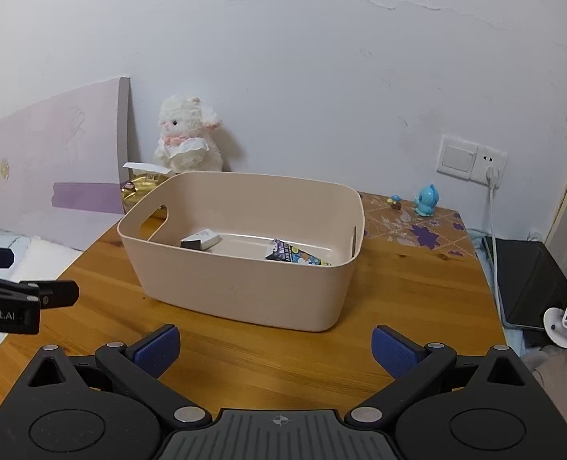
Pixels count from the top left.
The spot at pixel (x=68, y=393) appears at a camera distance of 5.1cm.
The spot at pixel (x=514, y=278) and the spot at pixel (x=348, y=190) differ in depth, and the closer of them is the spot at pixel (x=348, y=190).
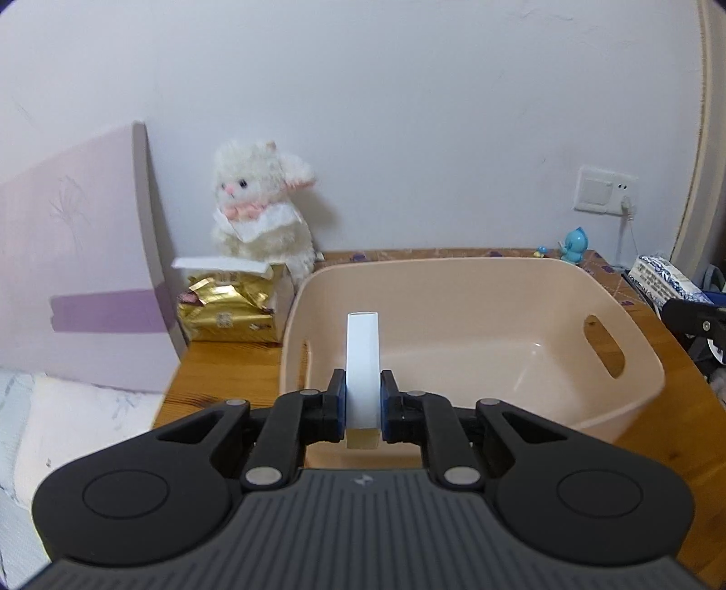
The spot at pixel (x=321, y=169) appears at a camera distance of 53.3cm.
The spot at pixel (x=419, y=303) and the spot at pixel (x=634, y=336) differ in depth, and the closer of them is the spot at pixel (x=634, y=336).
